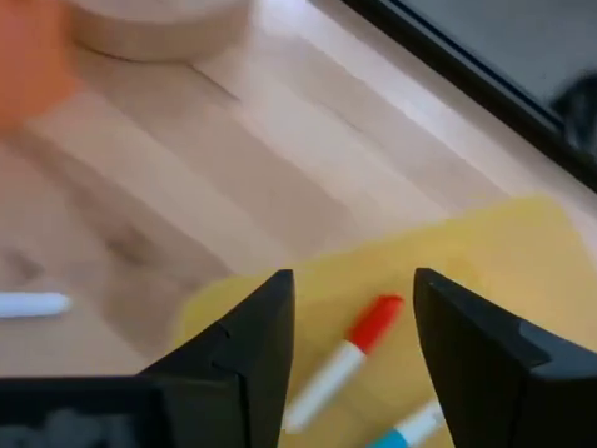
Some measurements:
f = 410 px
is the camera less than 10 cm away from the spot at pixel (208, 337)
Write 1 for yes and 0 for no. 1
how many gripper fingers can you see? There are two gripper fingers in view.
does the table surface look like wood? Yes, the table has a light wood surface.
What's the depth to the spot at pixel (367, 279)? In centimeters, please. Roughly is fine. 23
Work out how far the red cap at (376, 320) is from the camera's viewpoint. In centimeters, please. Roughly is fine. 21
Farther one, the spot at pixel (129, 292) or the spot at pixel (483, 115)? spot at pixel (483, 115)
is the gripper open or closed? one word Open
